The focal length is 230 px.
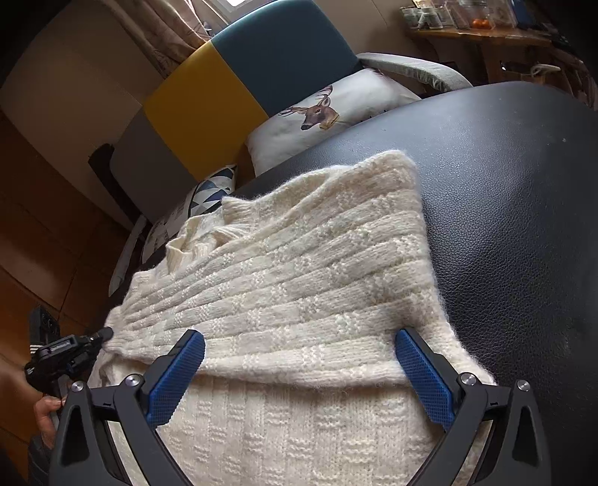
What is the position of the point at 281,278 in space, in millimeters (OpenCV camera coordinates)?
(-11, 11, 154)

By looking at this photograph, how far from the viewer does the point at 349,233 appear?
5.30 inches

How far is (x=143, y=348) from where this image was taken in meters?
0.192

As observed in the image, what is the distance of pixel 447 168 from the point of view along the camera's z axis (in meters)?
0.143

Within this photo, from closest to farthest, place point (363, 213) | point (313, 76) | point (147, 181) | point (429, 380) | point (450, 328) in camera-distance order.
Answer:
1. point (429, 380)
2. point (450, 328)
3. point (363, 213)
4. point (313, 76)
5. point (147, 181)

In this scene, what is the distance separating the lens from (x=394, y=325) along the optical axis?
103 mm

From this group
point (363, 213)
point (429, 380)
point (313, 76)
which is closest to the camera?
point (429, 380)

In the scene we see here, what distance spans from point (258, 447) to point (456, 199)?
204 mm

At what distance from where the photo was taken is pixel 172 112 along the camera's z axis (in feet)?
2.019

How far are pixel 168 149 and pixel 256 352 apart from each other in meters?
0.895

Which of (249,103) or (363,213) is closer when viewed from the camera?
(363,213)

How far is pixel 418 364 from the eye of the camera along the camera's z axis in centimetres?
7.8

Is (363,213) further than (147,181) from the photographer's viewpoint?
No

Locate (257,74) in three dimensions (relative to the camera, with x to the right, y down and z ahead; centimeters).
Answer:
(-13.1, -60.2, 55.0)

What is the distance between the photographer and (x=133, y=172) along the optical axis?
768 mm

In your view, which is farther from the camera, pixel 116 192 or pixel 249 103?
pixel 116 192

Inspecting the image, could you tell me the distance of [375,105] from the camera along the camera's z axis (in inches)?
16.94

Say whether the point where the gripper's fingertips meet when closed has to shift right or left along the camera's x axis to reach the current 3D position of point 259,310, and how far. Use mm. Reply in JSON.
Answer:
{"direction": "left", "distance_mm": 27}

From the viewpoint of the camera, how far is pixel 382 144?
201 millimetres

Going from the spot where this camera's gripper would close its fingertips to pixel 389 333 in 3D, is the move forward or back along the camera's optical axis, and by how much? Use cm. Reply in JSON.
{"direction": "back", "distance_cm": 2.6}

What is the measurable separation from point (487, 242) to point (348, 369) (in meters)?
0.109

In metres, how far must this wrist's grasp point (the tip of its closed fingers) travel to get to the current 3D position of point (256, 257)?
0.073

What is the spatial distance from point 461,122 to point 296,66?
2.073 feet

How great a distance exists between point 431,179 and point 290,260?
125mm

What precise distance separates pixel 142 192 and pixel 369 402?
1117 mm

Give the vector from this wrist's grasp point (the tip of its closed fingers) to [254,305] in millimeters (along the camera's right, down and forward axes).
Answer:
(-31, -6, 26)

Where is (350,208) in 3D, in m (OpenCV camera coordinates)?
(0.033, -0.034, 0.140)
